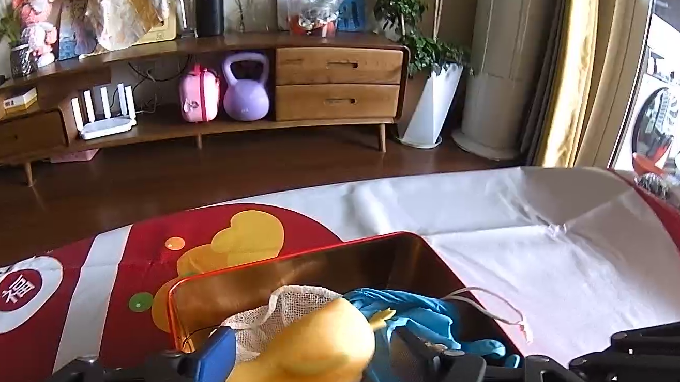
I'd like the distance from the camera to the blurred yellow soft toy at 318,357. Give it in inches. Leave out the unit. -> 6.6
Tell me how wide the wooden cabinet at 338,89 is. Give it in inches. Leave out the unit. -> 5.5
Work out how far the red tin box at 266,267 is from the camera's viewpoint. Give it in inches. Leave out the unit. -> 9.9
